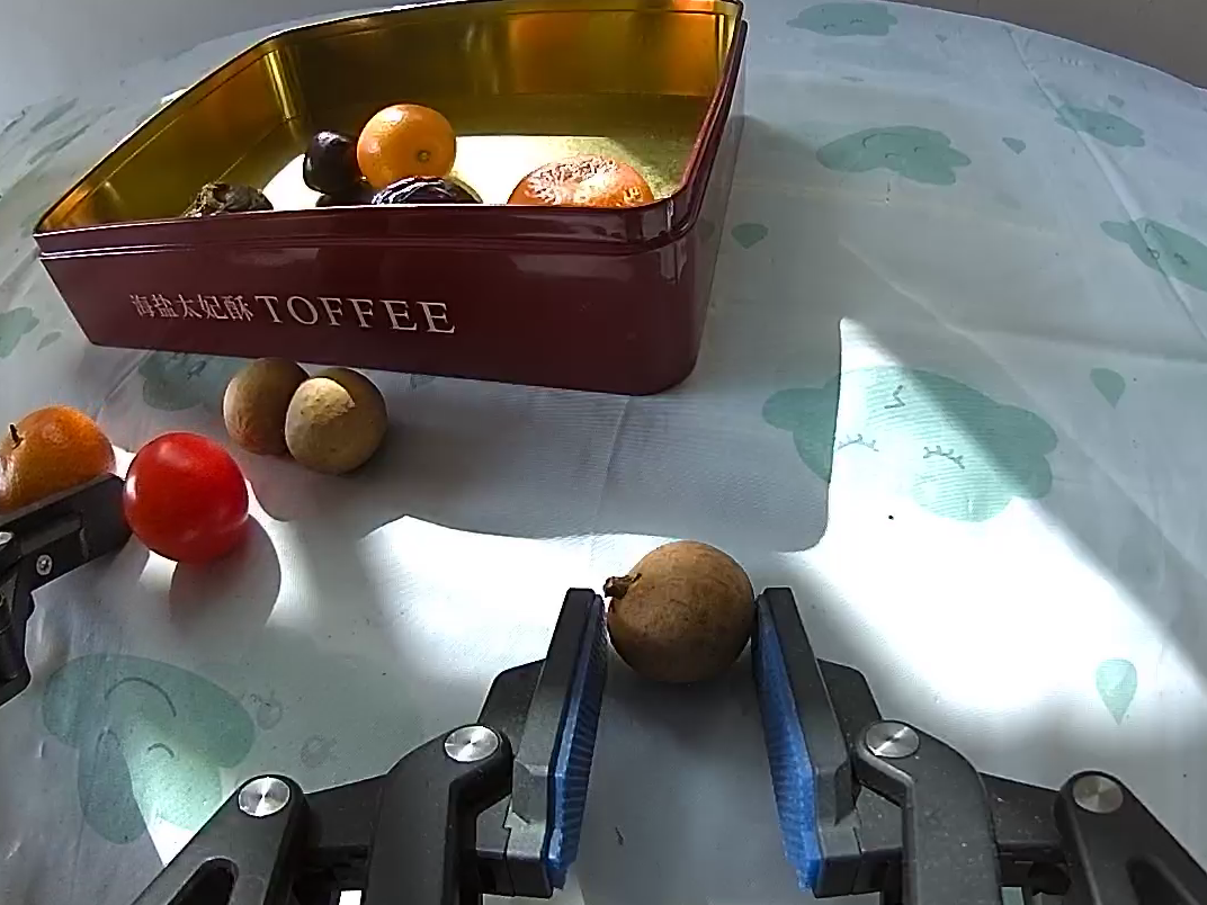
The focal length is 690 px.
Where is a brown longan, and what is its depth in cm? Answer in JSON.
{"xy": [682, 610], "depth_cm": 10.8}
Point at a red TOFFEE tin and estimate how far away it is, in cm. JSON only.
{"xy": [409, 312], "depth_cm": 15.7}
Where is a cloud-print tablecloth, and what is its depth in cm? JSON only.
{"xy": [1129, 403], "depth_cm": 16.3}
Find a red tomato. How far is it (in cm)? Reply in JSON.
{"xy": [186, 498], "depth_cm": 12.2}
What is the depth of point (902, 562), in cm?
13.6
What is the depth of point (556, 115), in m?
0.270
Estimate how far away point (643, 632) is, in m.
0.109
